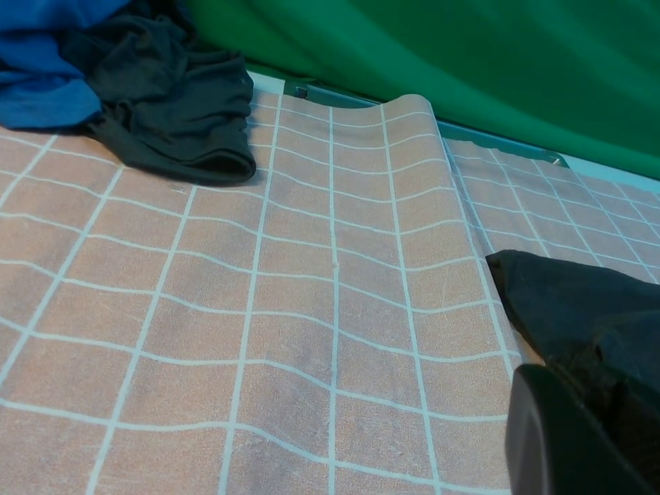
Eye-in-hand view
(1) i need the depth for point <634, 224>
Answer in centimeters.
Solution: 60.2
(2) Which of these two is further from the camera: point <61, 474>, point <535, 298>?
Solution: point <535, 298>
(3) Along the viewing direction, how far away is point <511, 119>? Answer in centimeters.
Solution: 69.1
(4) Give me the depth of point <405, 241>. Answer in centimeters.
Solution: 43.9
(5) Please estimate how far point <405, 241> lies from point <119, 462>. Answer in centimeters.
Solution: 25.4
